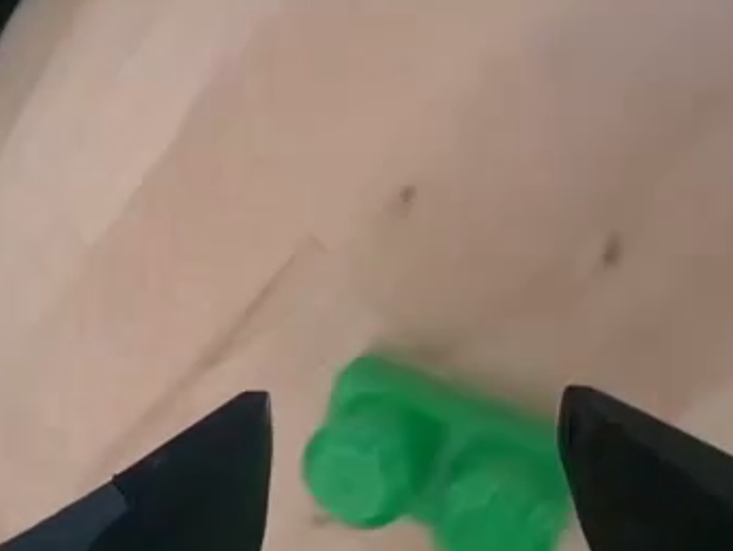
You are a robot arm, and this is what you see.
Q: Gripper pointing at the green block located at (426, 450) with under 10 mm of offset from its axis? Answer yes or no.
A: no
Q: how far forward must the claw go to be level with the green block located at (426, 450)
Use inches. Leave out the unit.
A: 1.7
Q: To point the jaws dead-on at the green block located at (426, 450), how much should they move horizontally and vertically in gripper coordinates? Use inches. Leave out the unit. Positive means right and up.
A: 0.3, -1.2
